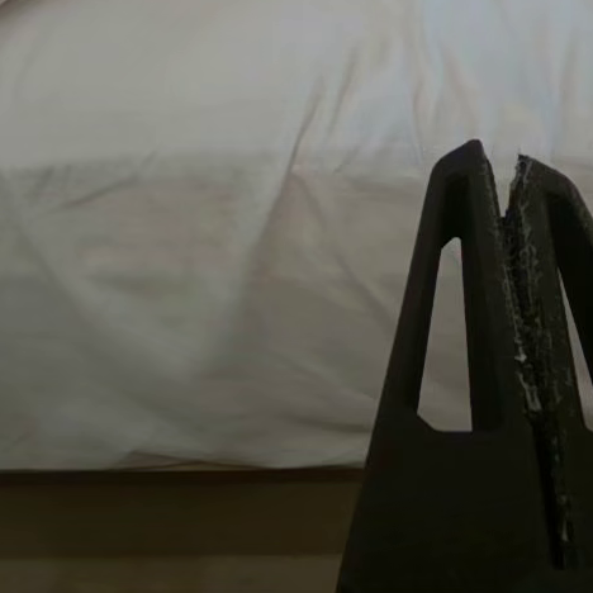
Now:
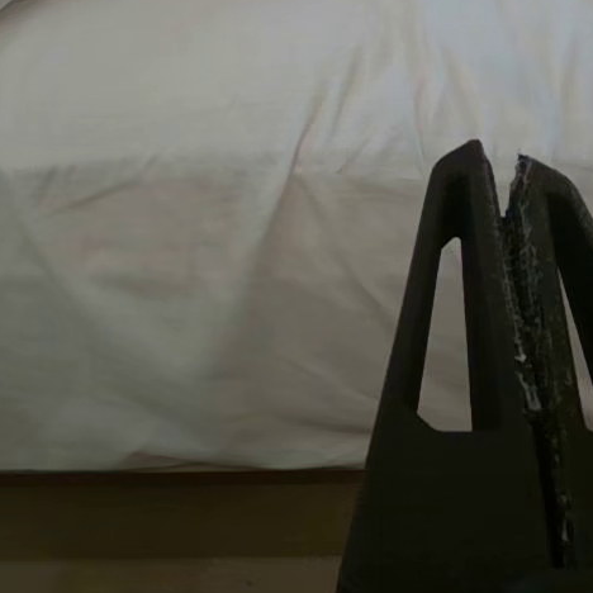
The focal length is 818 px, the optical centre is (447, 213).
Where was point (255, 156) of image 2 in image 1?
[253, 154]
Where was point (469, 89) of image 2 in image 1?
[468, 87]
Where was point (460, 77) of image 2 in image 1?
[459, 75]
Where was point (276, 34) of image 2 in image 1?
[274, 32]
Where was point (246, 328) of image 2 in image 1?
[244, 327]
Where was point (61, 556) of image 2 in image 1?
[60, 555]
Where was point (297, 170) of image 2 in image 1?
[295, 168]
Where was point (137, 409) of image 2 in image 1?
[135, 408]
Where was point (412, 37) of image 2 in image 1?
[410, 35]
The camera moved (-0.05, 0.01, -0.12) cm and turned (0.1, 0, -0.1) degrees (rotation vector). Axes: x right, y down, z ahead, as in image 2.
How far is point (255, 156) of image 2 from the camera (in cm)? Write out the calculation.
In image 1: (253, 154)
Lens distortion: small
With the camera's turn undone = (253, 154) rotated by (-0.1, 0, 0.1) degrees = (253, 155)
Shift in x = 253 − 255 = -2 px, too small to triangulate
Depth ≈ 39.3 cm
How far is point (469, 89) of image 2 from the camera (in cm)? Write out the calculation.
In image 1: (468, 87)
Lens distortion: small
With the camera's turn undone = (468, 87) rotated by (-0.1, 0, 0.1) degrees = (468, 88)
Shift in x = 468 − 469 = -1 px, too small to triangulate
Depth ≈ 40.2 cm
